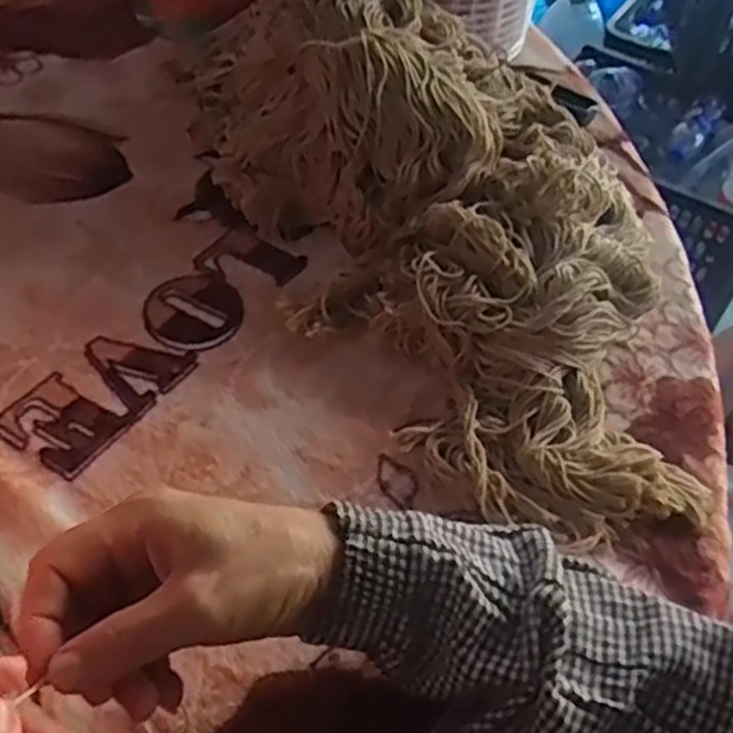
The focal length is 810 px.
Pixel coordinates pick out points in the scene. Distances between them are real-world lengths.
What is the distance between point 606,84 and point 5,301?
1.24 meters

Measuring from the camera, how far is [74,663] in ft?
0.88

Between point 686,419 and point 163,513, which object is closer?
point 163,513

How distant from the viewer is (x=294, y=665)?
357 mm

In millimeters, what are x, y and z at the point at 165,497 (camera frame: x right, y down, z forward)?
(-75, 49, 298)

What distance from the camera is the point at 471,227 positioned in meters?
0.48

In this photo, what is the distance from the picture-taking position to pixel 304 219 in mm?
537

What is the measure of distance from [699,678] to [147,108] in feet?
1.71

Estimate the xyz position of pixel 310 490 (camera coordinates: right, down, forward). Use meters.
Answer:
(-0.029, 0.065, 0.417)

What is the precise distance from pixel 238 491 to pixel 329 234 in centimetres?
19.8

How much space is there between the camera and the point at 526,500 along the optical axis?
406 mm

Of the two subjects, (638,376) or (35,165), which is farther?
(35,165)

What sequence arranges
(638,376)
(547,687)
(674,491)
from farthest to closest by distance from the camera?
(638,376) → (674,491) → (547,687)

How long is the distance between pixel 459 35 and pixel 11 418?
36.9 centimetres

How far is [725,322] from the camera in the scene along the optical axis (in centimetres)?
165.7

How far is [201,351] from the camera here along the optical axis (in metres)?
0.47

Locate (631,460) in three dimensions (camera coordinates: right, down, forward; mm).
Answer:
(140, 50, 420)

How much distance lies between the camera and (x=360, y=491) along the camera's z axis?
1.376 feet

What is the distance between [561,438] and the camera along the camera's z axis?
42.5 cm

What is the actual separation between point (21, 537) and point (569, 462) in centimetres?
27.6

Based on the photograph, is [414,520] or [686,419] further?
[686,419]

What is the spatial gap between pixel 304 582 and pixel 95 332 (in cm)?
25.3

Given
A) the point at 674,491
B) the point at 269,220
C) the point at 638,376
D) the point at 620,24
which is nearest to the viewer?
the point at 674,491
